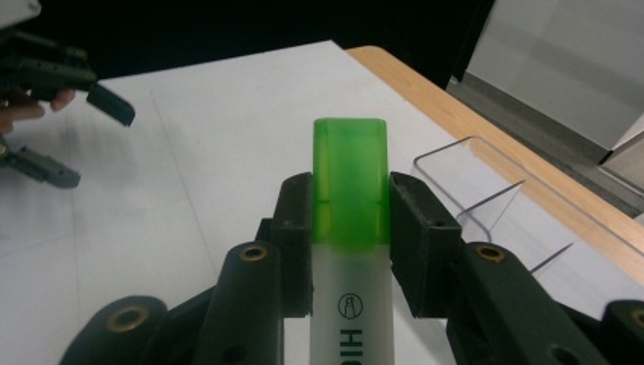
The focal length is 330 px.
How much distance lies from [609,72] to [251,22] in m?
1.317

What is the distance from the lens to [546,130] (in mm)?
1480

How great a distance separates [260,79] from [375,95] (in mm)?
159

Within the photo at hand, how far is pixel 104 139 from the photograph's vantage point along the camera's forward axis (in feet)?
1.141

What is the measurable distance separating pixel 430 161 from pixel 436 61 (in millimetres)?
1308

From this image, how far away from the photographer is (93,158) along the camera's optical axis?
0.327 metres

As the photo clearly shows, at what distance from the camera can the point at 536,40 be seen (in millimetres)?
1411

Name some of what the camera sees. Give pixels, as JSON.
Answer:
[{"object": "clear organiser", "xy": [486, 189]}, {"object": "highlighter pen", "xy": [350, 228]}]

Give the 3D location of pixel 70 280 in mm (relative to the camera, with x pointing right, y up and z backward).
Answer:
(-183, -72, -239)

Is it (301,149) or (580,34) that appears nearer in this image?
(301,149)

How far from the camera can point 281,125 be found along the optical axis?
0.385 m

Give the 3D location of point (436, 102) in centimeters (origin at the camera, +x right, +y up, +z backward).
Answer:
(16.9, 11.6, -48.3)

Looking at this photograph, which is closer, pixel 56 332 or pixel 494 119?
pixel 56 332

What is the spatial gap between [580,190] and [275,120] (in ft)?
1.164

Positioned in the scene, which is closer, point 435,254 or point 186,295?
point 435,254

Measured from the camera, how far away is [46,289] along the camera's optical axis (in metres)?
0.233

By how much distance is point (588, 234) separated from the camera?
0.843 feet

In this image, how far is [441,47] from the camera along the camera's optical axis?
1322 mm
